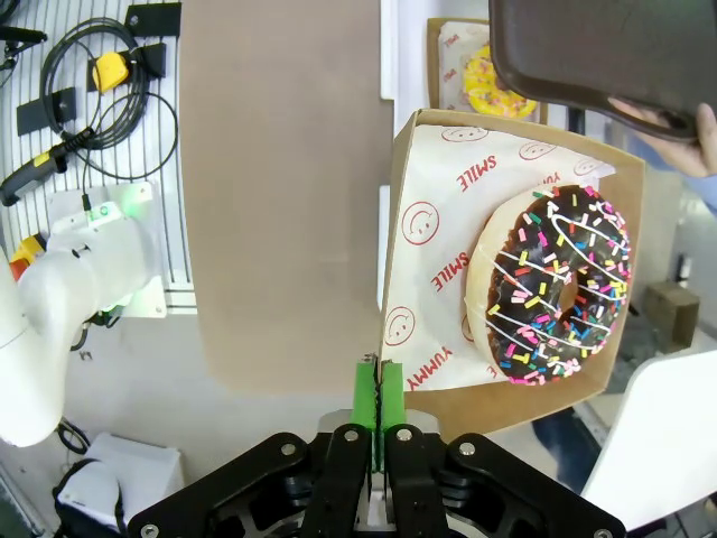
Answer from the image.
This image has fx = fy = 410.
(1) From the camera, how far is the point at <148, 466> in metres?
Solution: 1.554 m
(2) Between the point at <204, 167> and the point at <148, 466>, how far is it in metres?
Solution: 1.691 m
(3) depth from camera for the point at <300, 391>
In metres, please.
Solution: 0.569 m
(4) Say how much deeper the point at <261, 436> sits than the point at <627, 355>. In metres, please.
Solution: 0.533 m
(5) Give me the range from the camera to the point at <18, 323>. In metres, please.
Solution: 0.313 m
